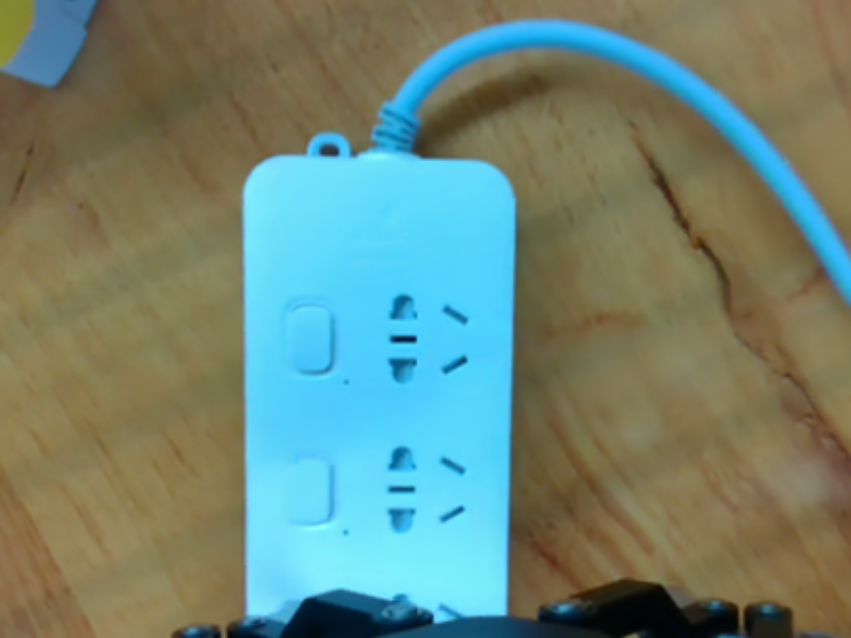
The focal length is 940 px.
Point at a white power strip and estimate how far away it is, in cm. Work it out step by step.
Pixel: (380, 232)
Edges: (247, 377), (509, 377)
Size in pixels = 509 - 247 = 262 px
Actual size ≈ 7.2 cm
Depth = focal length * actual size / size in pixels = 940 * 7.2 / 262 = 25.8 cm
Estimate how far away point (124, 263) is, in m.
0.283
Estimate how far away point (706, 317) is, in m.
0.291
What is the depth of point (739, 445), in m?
0.296
